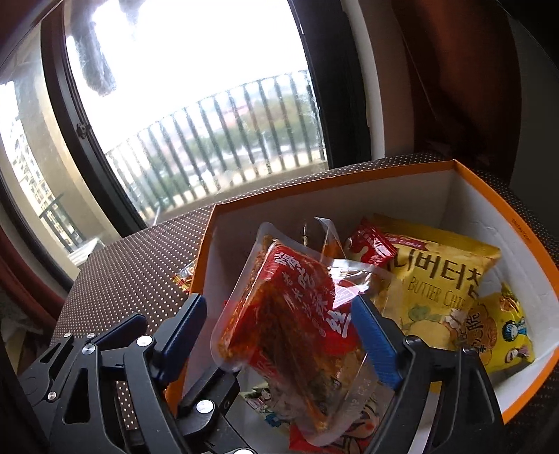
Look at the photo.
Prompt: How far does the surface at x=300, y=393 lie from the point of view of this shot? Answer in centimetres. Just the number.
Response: 10.4

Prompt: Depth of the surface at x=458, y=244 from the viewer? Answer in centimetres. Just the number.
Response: 14.6

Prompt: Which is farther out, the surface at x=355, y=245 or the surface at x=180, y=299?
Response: surface at x=180, y=299

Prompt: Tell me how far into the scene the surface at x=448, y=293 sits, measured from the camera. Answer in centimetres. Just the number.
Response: 11.5

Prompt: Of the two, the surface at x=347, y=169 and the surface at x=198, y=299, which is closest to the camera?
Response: surface at x=198, y=299

